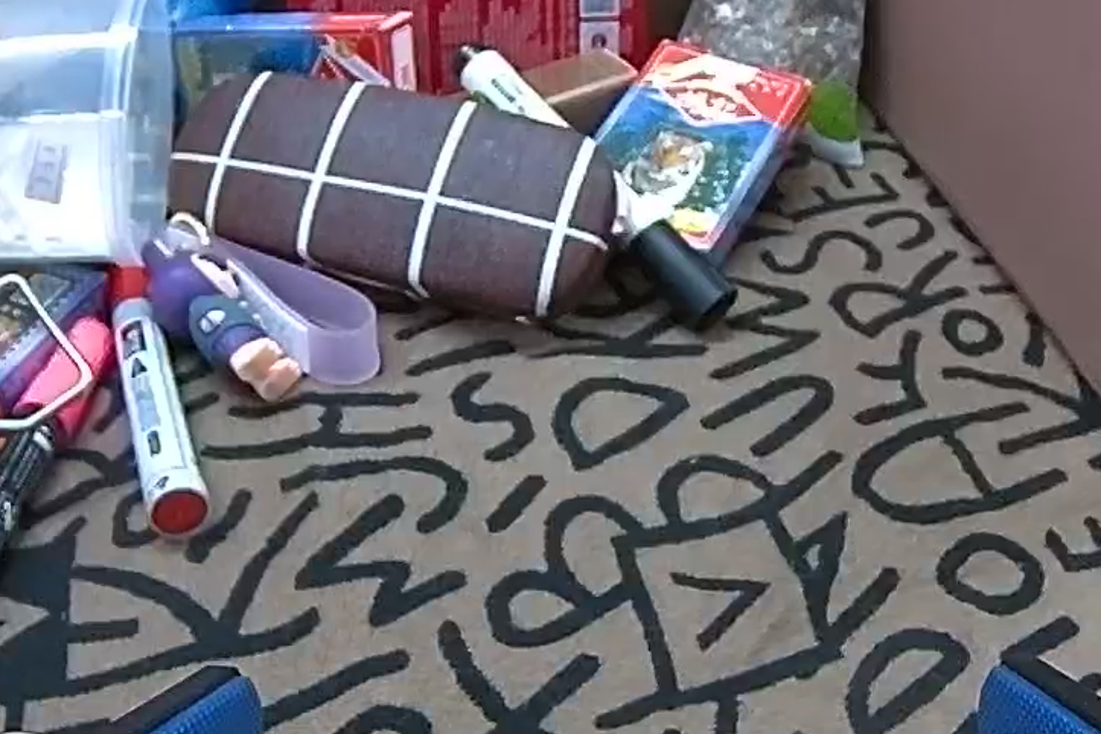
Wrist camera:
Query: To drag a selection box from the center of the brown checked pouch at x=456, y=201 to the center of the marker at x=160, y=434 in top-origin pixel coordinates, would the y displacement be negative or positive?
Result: positive
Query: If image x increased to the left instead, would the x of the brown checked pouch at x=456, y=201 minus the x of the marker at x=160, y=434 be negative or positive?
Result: negative
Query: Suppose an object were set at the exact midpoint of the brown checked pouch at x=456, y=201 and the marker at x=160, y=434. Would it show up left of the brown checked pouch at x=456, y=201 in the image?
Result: yes
